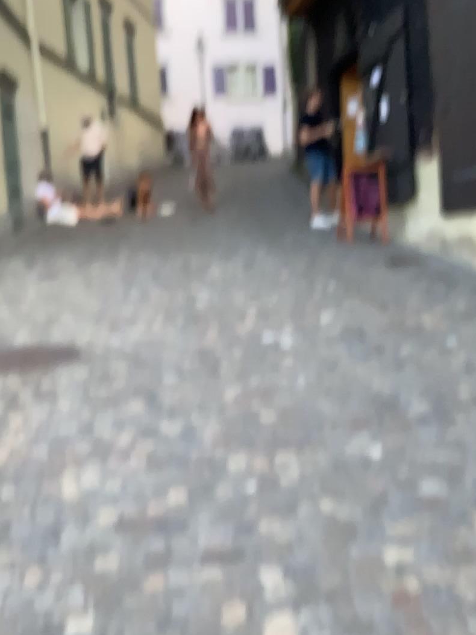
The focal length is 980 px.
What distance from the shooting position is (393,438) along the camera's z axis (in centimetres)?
447

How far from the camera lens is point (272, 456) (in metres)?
4.32

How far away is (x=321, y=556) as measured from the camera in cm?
324

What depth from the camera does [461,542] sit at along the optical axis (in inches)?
129

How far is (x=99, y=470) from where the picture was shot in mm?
4253

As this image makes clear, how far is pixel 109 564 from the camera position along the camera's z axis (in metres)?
3.26

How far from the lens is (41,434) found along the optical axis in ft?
15.8

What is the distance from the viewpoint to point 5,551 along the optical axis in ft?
11.2
